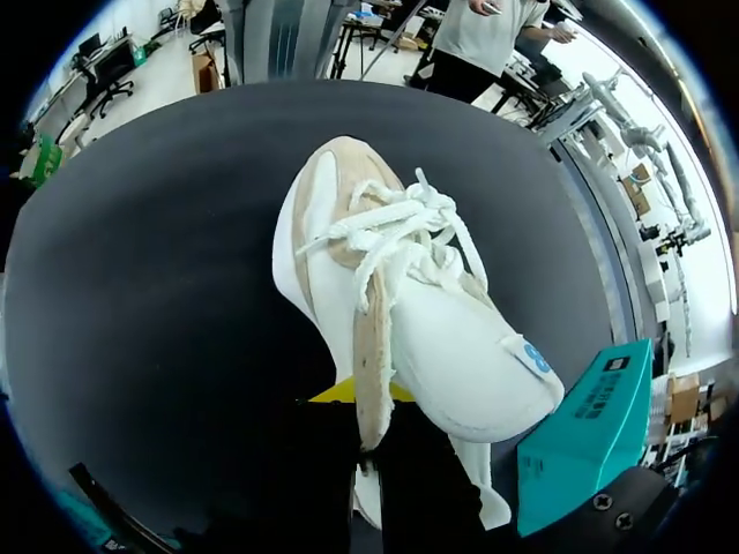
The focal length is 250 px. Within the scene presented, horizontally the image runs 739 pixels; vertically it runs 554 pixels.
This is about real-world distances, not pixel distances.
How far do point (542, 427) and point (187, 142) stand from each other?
0.636 metres

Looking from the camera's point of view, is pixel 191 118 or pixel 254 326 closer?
pixel 254 326

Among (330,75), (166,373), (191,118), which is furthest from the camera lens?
(330,75)

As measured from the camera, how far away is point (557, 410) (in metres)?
0.252

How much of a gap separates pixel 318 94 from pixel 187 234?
0.306m

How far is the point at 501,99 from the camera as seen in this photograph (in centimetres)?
112.9

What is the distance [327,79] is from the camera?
33.4 cm

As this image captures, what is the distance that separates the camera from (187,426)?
148 mm

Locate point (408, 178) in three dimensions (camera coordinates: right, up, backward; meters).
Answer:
(0.053, 0.136, -0.294)

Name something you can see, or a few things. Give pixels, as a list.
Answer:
- shoe (393, 300)

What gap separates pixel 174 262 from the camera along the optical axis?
0.187 meters

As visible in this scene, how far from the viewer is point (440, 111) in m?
0.388

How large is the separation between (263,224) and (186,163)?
0.157 m

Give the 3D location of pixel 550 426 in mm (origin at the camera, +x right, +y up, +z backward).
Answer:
(255, -200, -224)

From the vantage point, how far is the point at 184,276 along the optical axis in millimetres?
187

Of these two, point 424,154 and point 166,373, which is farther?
point 424,154

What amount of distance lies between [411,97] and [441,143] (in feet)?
0.481

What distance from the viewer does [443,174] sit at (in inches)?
12.51
